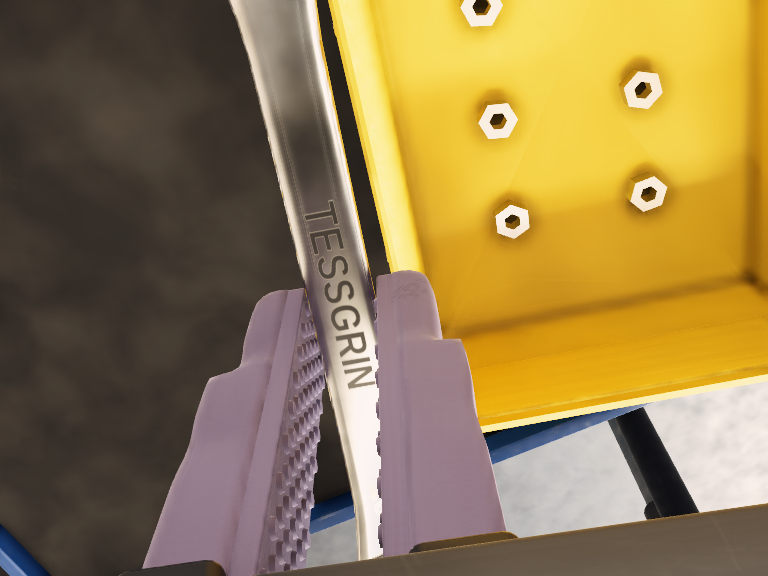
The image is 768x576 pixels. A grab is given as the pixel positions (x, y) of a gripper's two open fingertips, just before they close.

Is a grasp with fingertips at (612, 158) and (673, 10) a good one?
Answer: Yes

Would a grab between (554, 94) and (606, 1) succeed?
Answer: No

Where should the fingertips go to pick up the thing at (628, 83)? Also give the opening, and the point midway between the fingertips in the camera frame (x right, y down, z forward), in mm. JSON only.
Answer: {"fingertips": [[607, 127], [669, 42]], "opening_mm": 37, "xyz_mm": [97, -77, 280]}

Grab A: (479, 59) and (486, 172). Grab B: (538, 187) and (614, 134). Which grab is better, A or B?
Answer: A

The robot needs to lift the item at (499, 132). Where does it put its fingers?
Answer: [[455, 140], [536, 91]]

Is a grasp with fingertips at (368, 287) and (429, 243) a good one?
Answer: No

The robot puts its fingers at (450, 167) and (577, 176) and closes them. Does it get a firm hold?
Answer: No

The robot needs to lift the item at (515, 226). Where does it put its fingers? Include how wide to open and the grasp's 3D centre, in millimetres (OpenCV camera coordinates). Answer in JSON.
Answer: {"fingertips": [[469, 233], [552, 196]], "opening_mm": 37, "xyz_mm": [52, -30, 303]}

